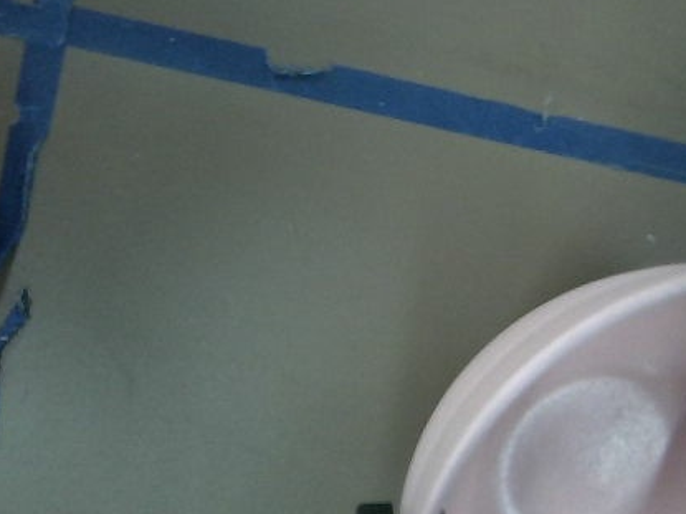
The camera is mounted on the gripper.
Judging by eye, pixel (x=133, y=323) is 19.7 centimetres from the camera.
Measured point to point, pixel (x=258, y=402) and pixel (x=133, y=323) are 3.8 centimetres apart.
Pixel (x=428, y=218) is at a depth of 19.7 centimetres.
From the lens, pixel (x=501, y=394) is about 17.5 centimetres away.
